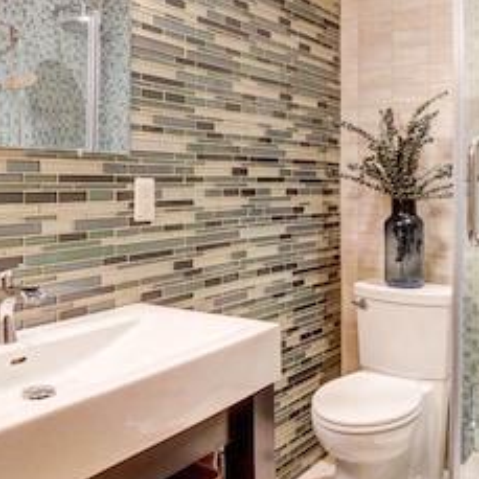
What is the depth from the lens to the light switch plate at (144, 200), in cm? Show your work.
Opposite edges: (144, 177), (144, 223)
True size across the view ~ 14.0 cm
Size in the image = 223 - 177 = 46 px
Focal length ~ 580 px
Distance from the camera = focal length * true size / size in the image = 580 * 14.0 / 46 = 176.5 cm
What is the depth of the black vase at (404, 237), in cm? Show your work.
Opposite edges: (404, 199), (404, 288)
True size across the view ~ 37.1 cm
Size in the image = 288 - 199 = 89 px
Distance from the camera = focal length * true size / size in the image = 580 * 37.1 / 89 = 241.8 cm
